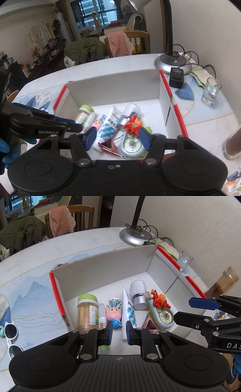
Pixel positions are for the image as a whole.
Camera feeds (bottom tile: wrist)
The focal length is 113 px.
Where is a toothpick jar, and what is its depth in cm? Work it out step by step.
Position in the image: (87, 310)
Edge pixels: (77, 313), (98, 313)
Span in the image = 98 − 77 = 21 px
Real span ≈ 4.4 cm
Distance from the camera = focal length × real span / span in the image = 113 × 4.4 / 21 = 23.7 cm
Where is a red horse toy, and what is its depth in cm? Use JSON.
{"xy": [159, 300], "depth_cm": 24.0}
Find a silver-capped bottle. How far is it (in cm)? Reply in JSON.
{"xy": [139, 294], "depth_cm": 26.9}
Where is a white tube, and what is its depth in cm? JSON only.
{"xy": [128, 310], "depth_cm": 24.0}
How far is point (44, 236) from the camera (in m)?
0.80
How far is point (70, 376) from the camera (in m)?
0.04
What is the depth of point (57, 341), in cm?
7.3
